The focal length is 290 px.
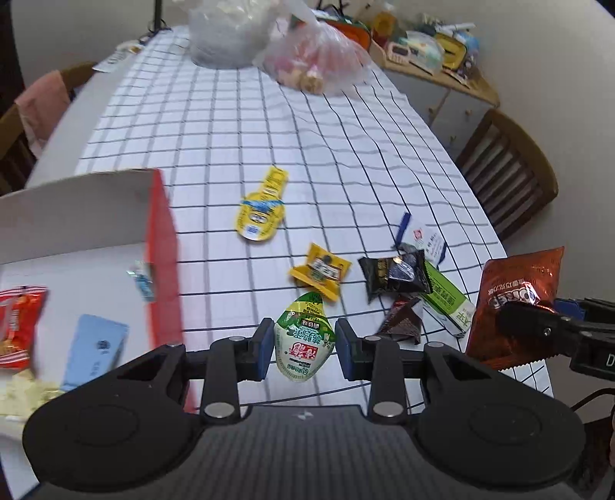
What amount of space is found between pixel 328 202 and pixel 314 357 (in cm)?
27.0

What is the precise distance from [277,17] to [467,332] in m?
0.71

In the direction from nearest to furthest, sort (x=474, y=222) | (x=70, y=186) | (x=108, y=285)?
1. (x=70, y=186)
2. (x=108, y=285)
3. (x=474, y=222)

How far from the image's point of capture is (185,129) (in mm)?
396

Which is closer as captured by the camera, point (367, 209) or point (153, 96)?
point (367, 209)

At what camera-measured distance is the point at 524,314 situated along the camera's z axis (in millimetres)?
125

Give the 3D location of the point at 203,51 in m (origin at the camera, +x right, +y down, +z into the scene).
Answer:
(-0.225, -0.454, 0.492)

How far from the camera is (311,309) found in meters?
0.14

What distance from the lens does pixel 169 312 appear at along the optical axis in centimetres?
20.6

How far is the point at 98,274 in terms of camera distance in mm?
254

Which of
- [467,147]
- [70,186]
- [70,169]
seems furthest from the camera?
[467,147]

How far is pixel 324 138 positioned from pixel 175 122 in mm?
249

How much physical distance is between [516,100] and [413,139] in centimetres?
73.5

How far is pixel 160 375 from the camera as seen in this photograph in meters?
0.07

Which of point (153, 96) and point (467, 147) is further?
point (467, 147)

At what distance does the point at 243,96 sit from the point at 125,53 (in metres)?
0.46

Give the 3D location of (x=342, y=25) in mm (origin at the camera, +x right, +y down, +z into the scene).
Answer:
(84, -504, 476)

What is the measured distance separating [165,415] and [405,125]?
0.62 meters

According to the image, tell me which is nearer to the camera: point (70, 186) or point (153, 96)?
point (70, 186)

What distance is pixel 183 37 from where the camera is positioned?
56.3 cm

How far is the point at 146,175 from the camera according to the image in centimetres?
21.1

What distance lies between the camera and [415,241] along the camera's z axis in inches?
13.70

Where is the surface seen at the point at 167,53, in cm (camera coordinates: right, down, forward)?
(-34.5, -50.9, 52.8)
